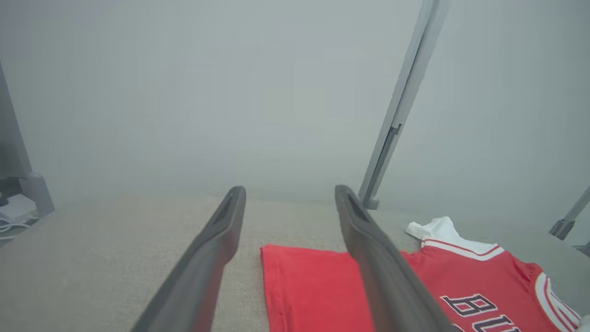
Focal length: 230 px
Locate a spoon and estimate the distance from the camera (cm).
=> No spoon in view, so I can't say.
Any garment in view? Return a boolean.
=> True
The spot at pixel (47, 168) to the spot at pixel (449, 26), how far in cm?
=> 116.9 cm
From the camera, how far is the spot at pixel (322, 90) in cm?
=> 61.6 cm
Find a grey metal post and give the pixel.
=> (396, 125)
